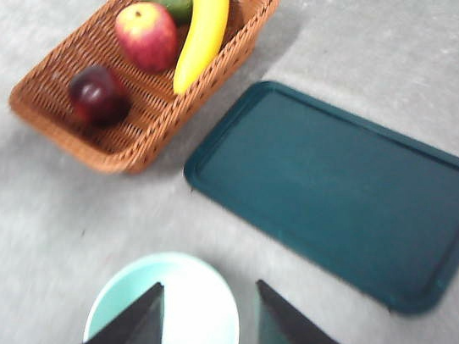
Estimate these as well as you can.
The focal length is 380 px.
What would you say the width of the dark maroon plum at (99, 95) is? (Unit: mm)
62 mm

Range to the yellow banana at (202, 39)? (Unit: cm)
42.0 cm

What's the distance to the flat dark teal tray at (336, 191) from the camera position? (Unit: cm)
37.0 cm

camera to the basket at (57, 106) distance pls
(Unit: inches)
18.2 in

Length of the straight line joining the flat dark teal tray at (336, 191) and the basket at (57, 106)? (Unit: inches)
13.3 in

